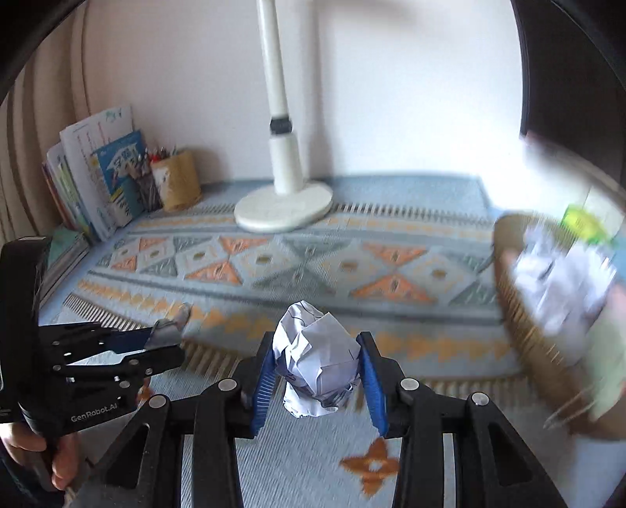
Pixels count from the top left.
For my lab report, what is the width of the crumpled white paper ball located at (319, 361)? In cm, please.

About 3.9 cm across.

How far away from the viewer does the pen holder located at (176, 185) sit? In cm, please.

About 39.9 cm from the camera.

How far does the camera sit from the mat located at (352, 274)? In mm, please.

It's about 235 mm away.

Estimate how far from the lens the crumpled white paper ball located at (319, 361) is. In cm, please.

9.5 cm from the camera.

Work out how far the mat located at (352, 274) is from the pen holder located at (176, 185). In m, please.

About 0.398 m, straight-line.

